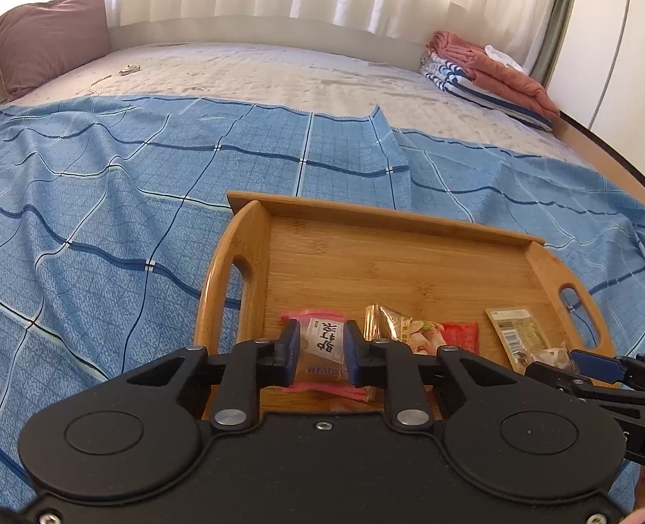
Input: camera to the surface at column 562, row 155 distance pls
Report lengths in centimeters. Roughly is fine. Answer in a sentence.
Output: The camera sees the surface at column 562, row 155 at a depth of 80 centimeters.
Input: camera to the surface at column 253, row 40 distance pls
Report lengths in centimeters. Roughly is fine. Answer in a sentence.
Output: The camera sees the surface at column 253, row 40 at a depth of 109 centimeters.
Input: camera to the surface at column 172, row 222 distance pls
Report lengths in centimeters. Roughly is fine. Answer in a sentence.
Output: The camera sees the surface at column 172, row 222 at a depth of 25 centimeters.
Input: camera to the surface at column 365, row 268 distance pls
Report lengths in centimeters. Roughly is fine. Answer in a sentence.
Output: The camera sees the surface at column 365, row 268 at a depth of 25 centimeters.
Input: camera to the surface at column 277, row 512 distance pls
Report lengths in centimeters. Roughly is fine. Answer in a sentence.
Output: The camera sees the surface at column 277, row 512 at a depth of 4 centimeters.
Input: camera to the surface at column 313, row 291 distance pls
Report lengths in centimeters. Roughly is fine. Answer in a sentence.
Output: The camera sees the surface at column 313, row 291 at a depth of 23 centimeters.
